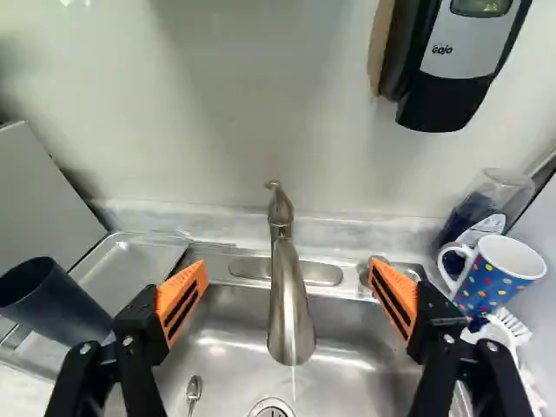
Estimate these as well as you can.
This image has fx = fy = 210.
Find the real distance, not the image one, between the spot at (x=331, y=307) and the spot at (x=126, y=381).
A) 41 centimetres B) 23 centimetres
A
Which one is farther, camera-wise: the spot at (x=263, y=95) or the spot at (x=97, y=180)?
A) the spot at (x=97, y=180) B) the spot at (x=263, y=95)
A
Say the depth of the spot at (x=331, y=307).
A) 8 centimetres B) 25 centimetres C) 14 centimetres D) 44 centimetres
D
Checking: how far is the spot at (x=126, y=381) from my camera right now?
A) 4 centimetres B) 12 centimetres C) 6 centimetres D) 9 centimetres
D
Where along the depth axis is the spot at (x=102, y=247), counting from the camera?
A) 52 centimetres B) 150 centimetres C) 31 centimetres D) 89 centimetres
A
